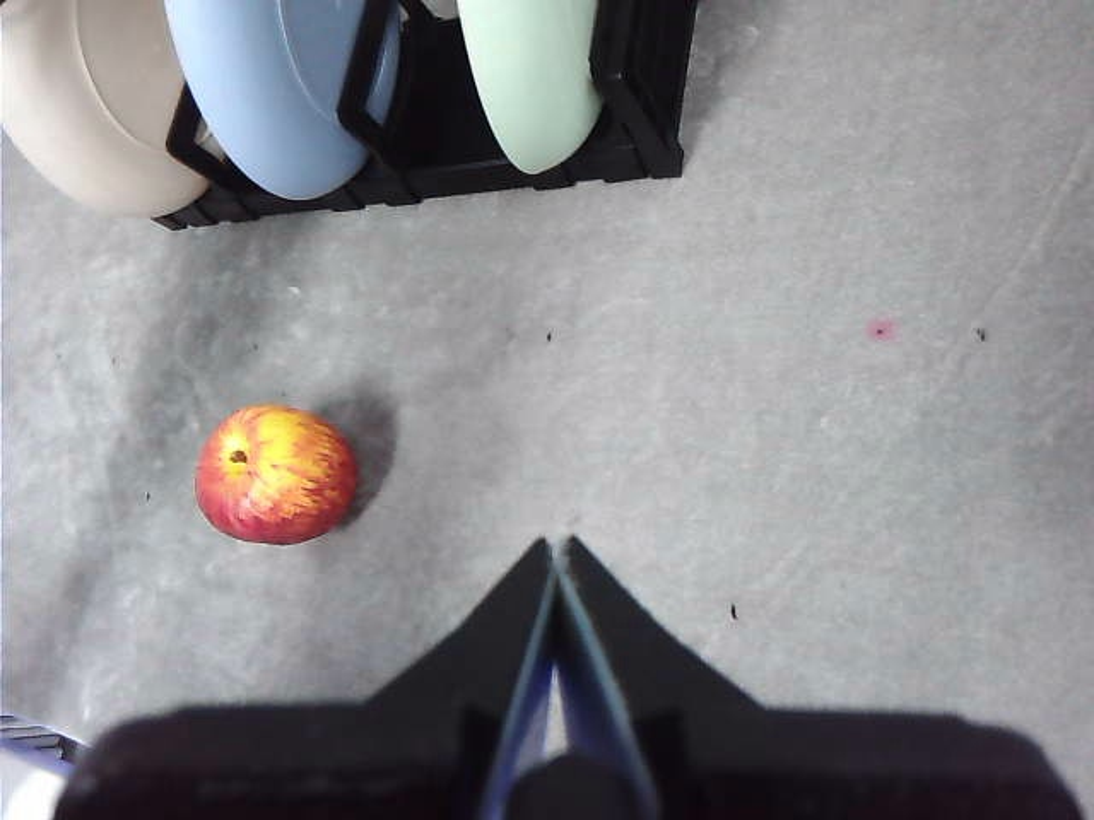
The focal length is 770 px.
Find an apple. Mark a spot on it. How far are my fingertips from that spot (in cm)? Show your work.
Where the fingertips would meet: pixel (559, 556), depth: about 13.4 cm
Apple: pixel (276, 482), depth: about 37.8 cm
Ahead = object depth - fingertip depth = 37.8 - 13.4 = 24.4 cm
Right of the fingertips: about -13.9 cm
Down from the fingertips: about 1.1 cm
Total distance = sqrt(ahead^2 + right^2 + down^2) = sqrt(24.4^2 + (-13.9)^2 + 1.1^2) = 28.1 cm
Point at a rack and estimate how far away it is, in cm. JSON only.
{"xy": [435, 149], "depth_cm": 46.2}
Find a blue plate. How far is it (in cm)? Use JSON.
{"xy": [264, 60], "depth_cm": 34.8}
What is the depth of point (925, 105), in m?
0.340
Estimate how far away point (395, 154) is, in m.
0.447
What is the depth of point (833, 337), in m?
0.331
